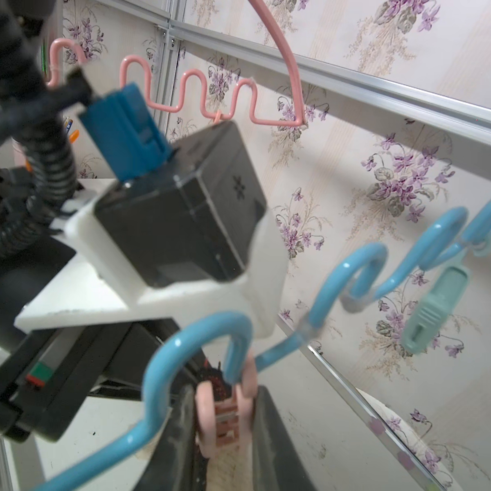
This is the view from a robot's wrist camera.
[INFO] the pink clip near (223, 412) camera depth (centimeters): 8.3
